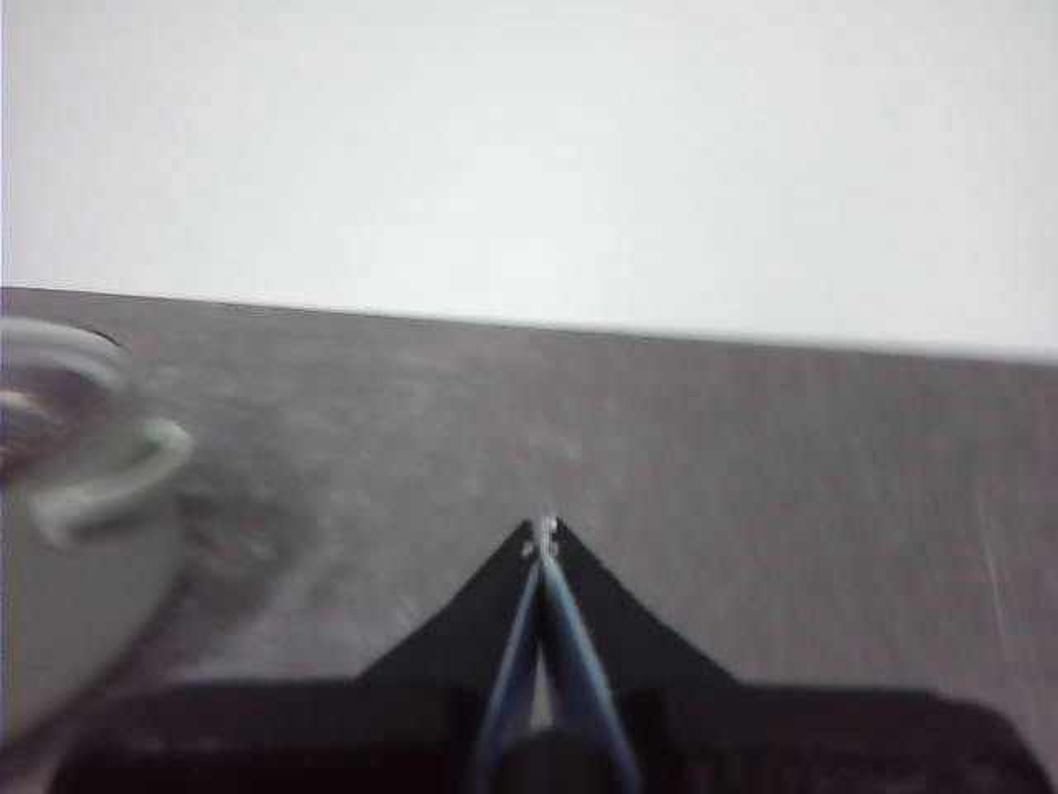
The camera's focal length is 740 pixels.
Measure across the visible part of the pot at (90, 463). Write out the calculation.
Actual size ~ 17.7 cm
Opposite edges: (96, 334), (96, 675)
Apparent size = 675 - 334 = 341 px
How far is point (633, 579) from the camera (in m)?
0.432
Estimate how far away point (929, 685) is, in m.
0.357
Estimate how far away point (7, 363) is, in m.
0.409
